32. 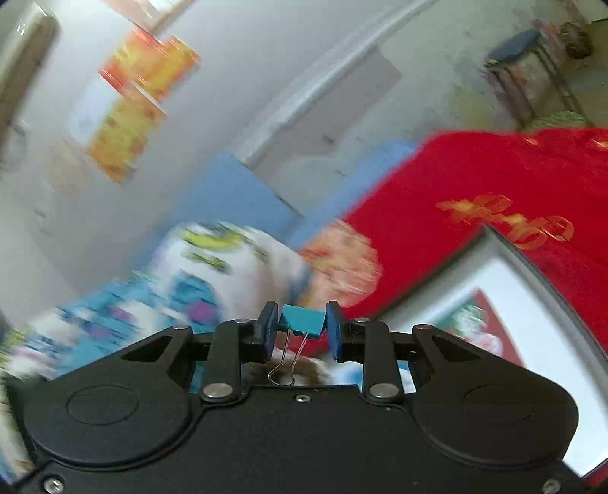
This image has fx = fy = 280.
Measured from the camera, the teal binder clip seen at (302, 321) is 0.13 m away.
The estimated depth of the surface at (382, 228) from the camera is 0.46 m.
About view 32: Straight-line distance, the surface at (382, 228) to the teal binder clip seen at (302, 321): 0.36 m.
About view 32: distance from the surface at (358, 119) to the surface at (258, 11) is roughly 0.62 m
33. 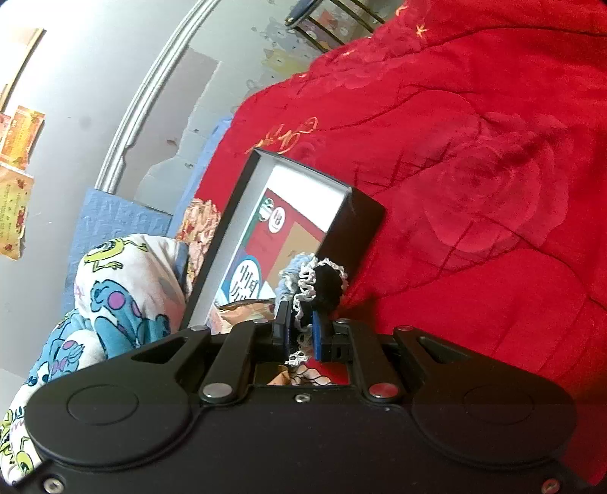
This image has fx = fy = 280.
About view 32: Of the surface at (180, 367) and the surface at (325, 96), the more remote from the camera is the surface at (325, 96).
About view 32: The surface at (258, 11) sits 0.86 m from the camera.
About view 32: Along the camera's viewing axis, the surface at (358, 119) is 1.01 m out.
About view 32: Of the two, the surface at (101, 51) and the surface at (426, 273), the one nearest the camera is the surface at (426, 273).
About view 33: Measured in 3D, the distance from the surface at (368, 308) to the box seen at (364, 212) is 0.07 m.
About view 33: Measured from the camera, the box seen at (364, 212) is 0.20 m away.
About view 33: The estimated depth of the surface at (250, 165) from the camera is 0.37 m.
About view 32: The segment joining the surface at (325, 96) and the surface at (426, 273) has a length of 0.93 m.
